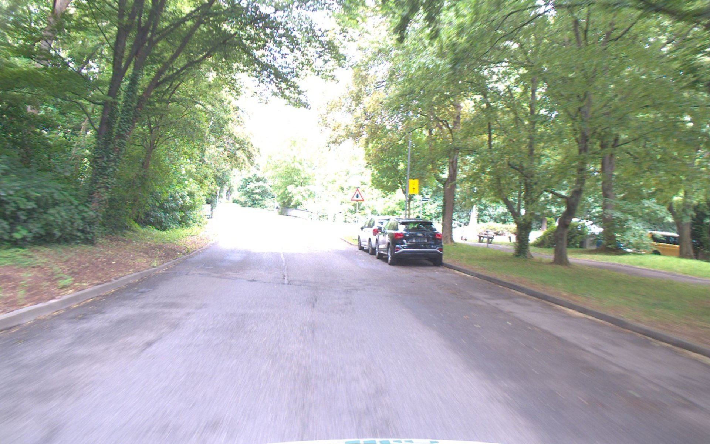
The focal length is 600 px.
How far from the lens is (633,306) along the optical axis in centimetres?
1009

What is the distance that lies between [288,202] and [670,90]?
223 feet

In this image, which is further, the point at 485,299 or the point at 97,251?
the point at 97,251

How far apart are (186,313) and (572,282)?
8.83 metres

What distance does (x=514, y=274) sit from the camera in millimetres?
15952

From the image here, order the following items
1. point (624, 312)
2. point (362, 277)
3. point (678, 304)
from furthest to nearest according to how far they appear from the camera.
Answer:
point (362, 277) → point (678, 304) → point (624, 312)

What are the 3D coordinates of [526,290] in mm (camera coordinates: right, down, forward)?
(3578, 1475, 12863)

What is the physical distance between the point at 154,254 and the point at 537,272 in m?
12.0

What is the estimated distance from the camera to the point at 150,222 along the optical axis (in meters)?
28.2

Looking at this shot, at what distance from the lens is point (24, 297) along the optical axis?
907cm

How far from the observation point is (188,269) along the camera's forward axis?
17080mm

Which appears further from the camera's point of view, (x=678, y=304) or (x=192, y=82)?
(x=192, y=82)

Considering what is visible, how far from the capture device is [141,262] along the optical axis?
16.4m

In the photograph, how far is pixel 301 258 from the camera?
22006mm

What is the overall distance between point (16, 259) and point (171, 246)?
1198 centimetres

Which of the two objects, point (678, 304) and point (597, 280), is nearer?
point (678, 304)

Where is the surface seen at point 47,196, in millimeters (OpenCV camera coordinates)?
(-6505, -436, 12390)

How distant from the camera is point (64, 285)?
11.0 metres

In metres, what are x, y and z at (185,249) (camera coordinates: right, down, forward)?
(-7.01, 1.19, 23.89)

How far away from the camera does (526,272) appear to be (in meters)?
16.5

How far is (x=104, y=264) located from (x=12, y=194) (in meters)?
3.45

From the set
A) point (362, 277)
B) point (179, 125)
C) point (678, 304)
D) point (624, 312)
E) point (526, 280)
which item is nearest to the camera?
point (624, 312)

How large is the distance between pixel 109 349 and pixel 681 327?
751 centimetres
